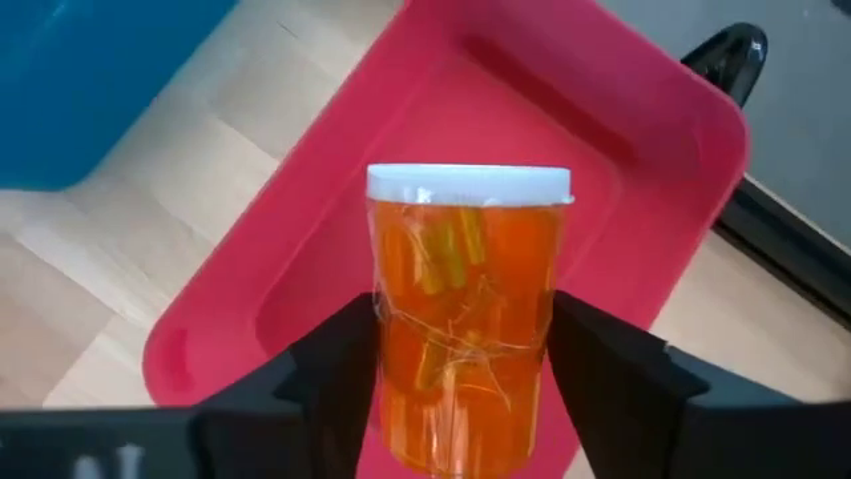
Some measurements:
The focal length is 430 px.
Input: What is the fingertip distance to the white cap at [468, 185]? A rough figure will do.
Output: About 4 cm
